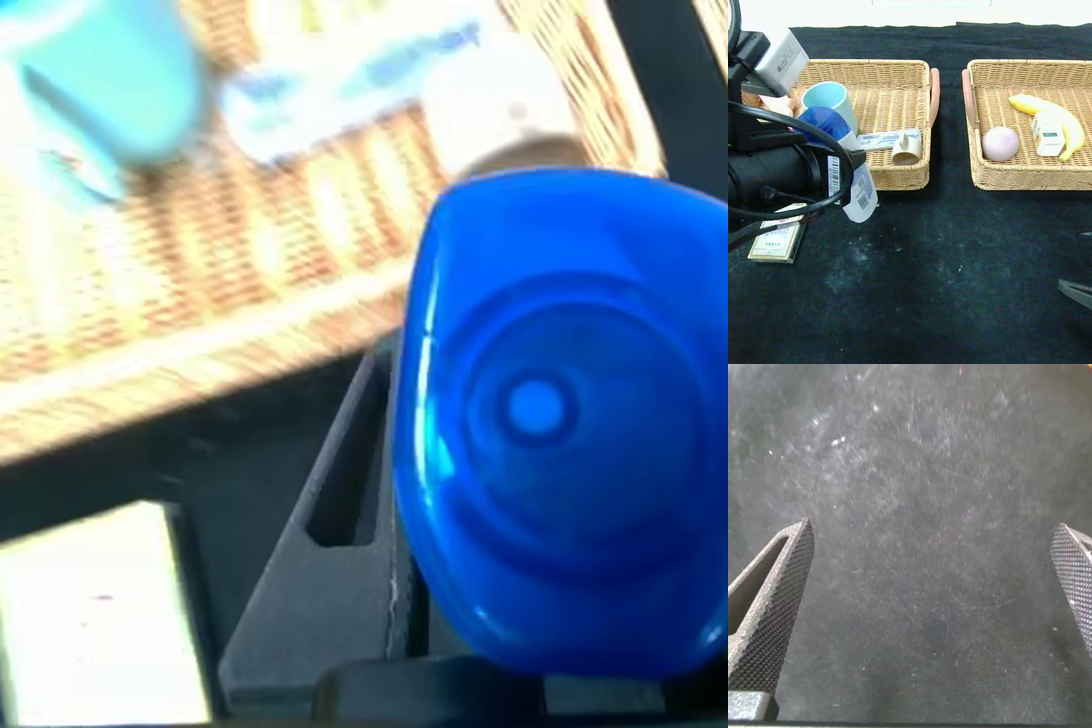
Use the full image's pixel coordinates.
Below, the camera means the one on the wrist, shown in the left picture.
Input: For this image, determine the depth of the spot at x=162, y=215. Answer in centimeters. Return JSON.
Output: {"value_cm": 29}
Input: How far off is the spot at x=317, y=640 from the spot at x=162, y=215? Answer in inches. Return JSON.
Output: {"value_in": 10}
